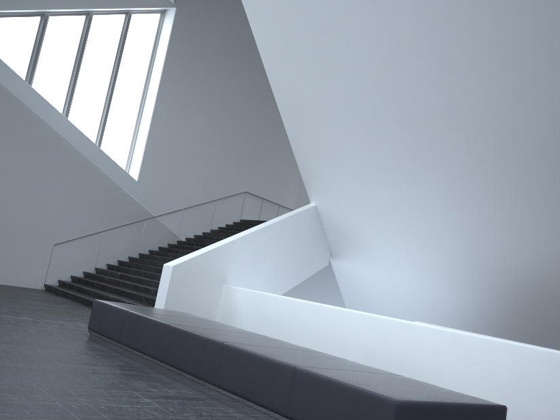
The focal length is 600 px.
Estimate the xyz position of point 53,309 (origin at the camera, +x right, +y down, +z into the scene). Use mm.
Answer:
(-4404, 1948, 11949)

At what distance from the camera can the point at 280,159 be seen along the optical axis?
25024 mm

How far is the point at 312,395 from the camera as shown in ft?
16.2

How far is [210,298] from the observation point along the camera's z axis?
12.9 metres

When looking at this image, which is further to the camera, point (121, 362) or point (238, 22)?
point (238, 22)

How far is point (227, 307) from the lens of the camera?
42.4 feet

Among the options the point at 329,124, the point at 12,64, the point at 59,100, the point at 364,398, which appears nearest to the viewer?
the point at 364,398

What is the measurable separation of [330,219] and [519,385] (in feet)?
31.4

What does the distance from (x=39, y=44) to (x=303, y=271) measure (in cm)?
952

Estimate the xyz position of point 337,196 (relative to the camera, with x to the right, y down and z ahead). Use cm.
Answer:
(147, -34, 1543)

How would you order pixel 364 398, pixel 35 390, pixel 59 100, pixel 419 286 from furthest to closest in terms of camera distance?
pixel 59 100 > pixel 419 286 > pixel 35 390 > pixel 364 398

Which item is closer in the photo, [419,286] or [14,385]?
[14,385]

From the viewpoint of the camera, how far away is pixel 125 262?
60.4 feet

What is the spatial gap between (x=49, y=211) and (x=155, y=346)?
1107 cm

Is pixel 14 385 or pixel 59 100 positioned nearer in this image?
pixel 14 385

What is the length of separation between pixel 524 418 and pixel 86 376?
5.16 m

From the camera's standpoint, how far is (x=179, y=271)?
11.8 metres

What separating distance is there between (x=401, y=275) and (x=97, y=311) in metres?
8.79

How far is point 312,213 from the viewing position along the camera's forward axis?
16.7 meters

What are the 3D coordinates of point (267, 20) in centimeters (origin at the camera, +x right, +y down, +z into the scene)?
(-25, -397, 1277)

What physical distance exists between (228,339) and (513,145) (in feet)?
18.1

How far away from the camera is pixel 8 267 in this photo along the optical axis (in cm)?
1610

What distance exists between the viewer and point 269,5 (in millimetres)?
12360
